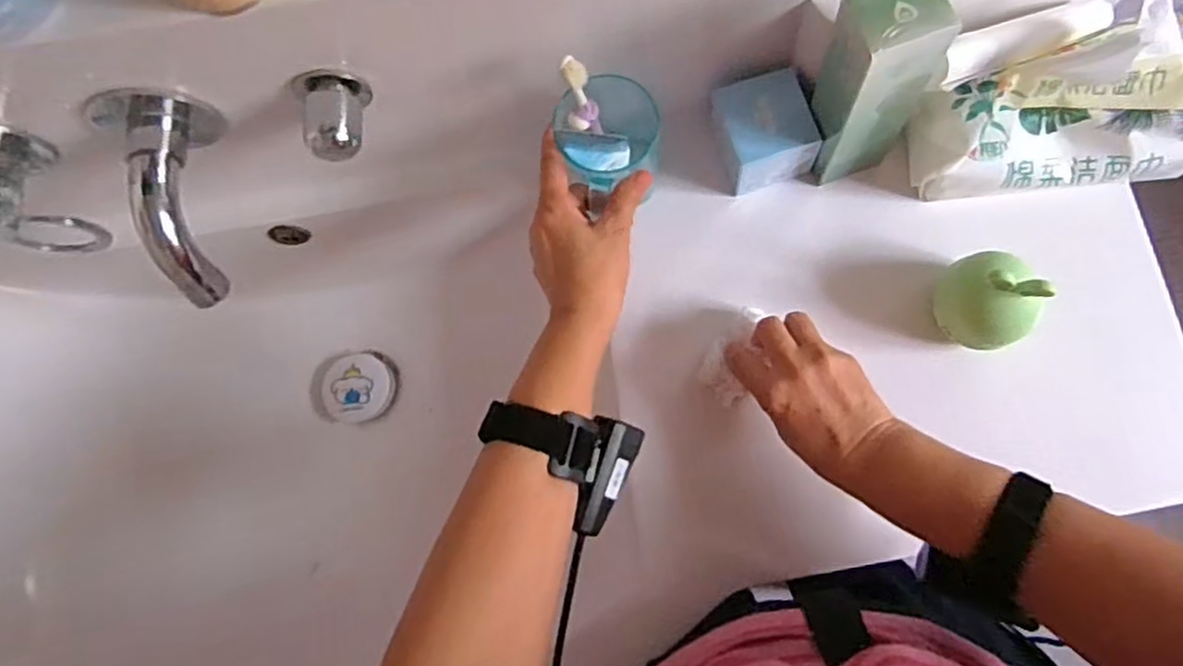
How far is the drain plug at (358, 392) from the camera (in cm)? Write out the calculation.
Edges: (318, 388), (398, 388)
True span: about 7.4 cm
Span in the image = 398 - 318 = 80 px
Focal length: about 700 px
Depth = focal length * true span / span in the image = 700 * 7.4 / 80 = 64.8 cm
